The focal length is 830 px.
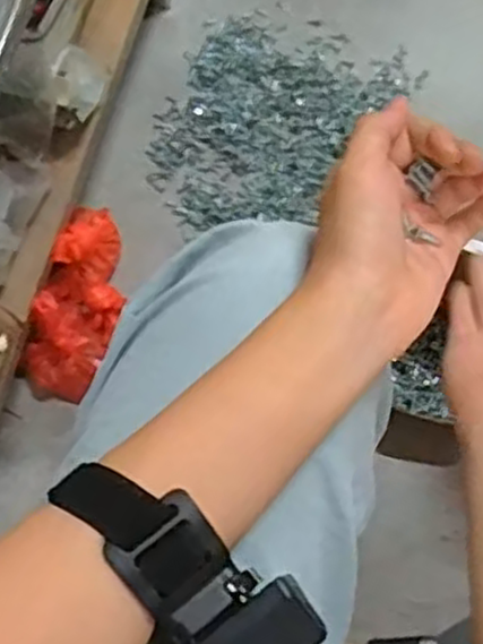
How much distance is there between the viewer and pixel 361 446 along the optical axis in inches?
15.85

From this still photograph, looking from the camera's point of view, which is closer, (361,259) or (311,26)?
(361,259)

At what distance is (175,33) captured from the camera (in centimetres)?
93.6

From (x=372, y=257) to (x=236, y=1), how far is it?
697 mm

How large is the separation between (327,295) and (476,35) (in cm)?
69.7

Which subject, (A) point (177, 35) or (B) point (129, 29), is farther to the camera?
(A) point (177, 35)

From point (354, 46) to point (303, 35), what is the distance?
0.191 feet

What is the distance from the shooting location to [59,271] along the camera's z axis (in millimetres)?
836

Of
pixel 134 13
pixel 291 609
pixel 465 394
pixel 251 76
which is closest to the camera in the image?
pixel 291 609

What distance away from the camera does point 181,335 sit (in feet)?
1.277

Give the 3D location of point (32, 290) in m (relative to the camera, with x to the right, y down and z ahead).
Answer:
(-0.194, -0.029, 0.780)

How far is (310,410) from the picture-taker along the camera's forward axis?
0.329 m

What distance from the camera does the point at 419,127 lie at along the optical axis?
1.228 feet

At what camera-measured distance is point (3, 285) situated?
767 millimetres

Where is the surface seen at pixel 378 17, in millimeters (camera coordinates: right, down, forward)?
(155, -344, 937)

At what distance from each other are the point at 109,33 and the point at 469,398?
572 millimetres

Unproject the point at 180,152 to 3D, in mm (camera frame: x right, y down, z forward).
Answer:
(-66, -184, 907)

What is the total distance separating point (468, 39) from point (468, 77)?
0.048m

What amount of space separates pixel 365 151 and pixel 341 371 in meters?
0.095

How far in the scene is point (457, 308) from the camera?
0.490 meters

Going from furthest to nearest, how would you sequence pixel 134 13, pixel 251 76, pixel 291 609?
pixel 251 76 → pixel 134 13 → pixel 291 609

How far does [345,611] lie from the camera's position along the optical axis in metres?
0.399

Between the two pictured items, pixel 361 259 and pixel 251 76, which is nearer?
pixel 361 259
